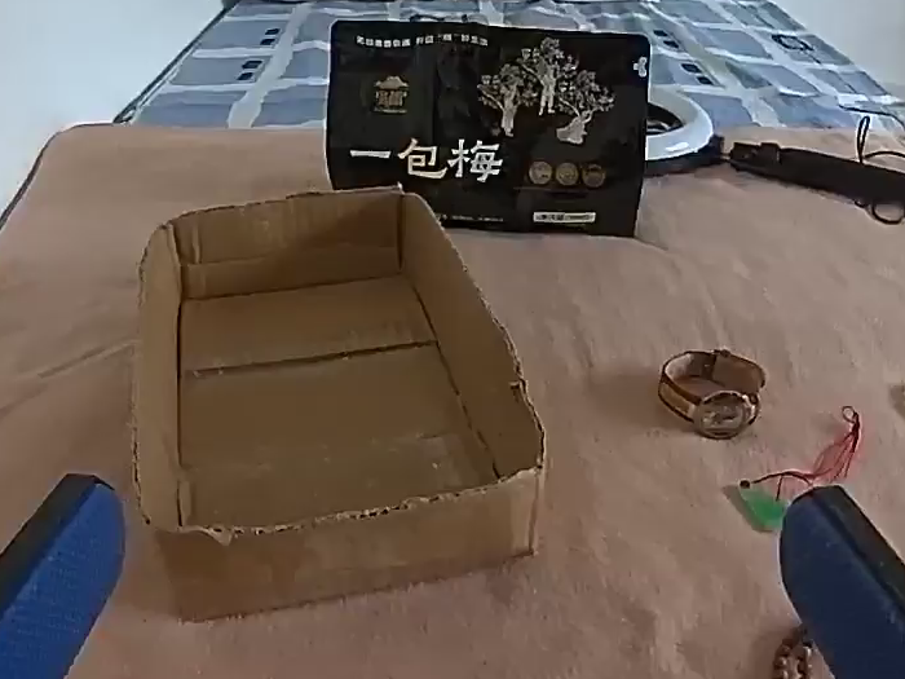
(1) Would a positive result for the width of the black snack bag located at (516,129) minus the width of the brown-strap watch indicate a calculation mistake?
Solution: No
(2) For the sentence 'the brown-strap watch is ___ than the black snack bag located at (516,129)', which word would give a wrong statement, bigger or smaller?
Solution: Bigger
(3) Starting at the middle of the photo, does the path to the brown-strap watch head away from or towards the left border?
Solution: Away from
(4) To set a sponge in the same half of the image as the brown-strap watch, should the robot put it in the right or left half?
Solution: Right
